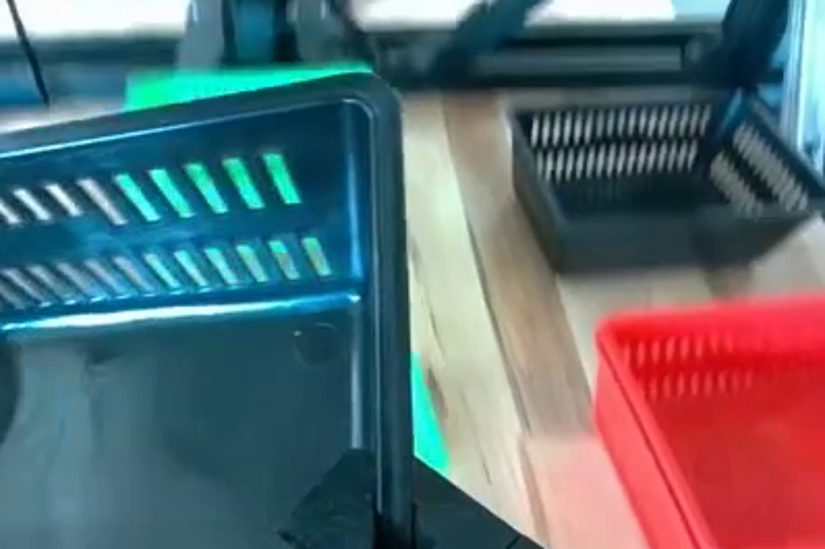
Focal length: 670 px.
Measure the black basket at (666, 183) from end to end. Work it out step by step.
True span ≈ 16.3 cm
Opposite edges: (517, 194), (817, 175)
Span in pixels = √((817 − 517)² + (194 − 175)²) = 301 px
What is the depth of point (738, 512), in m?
0.295
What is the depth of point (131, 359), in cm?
19.6
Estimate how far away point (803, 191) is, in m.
0.375
